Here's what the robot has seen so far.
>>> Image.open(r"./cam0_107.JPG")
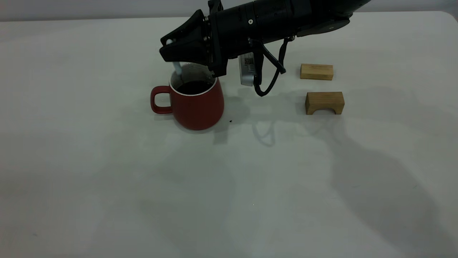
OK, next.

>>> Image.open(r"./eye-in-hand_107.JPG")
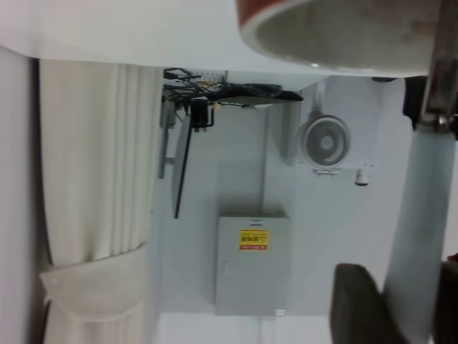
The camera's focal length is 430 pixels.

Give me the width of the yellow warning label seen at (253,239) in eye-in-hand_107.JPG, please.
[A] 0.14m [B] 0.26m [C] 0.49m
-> A
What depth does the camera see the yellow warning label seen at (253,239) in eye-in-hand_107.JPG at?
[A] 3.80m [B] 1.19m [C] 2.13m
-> C
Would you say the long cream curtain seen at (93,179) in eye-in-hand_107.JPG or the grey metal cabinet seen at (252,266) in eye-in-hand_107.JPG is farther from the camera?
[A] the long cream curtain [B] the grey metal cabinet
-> B
